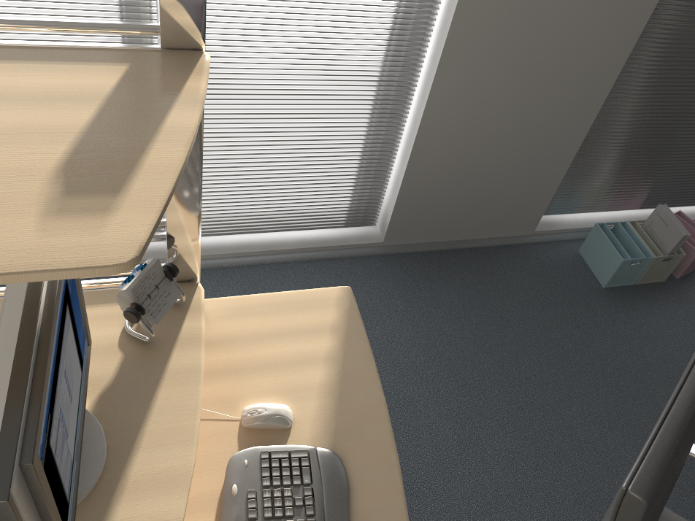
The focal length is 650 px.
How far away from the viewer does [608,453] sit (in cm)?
243

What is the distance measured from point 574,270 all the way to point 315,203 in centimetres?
131

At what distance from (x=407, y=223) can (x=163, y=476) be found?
189 centimetres

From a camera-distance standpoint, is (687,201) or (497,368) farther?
(687,201)

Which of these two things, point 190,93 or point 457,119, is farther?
point 457,119

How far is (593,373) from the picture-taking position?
8.80ft

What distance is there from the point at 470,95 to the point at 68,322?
5.96 feet

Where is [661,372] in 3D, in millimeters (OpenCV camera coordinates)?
(1345, 481, 2756)

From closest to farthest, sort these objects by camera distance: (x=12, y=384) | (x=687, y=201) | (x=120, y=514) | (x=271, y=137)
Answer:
1. (x=12, y=384)
2. (x=120, y=514)
3. (x=271, y=137)
4. (x=687, y=201)

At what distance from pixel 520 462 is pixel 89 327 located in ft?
5.35

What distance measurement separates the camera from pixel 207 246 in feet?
8.91

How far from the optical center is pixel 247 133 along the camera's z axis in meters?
2.38

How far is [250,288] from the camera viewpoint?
2.67m

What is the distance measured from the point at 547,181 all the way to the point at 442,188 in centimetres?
53

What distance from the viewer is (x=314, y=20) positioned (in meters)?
2.10

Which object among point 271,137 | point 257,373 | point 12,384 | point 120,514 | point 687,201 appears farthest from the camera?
point 687,201

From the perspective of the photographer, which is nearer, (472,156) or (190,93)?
(190,93)

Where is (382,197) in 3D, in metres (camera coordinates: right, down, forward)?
(0.15, -0.27, 2.80)

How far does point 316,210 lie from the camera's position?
9.05 ft

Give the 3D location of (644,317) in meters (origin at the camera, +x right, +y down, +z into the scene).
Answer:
(1.37, 0.26, 2.97)

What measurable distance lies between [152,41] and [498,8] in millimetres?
1136

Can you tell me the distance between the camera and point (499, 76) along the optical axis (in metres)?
2.40

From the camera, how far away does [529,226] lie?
3133 millimetres
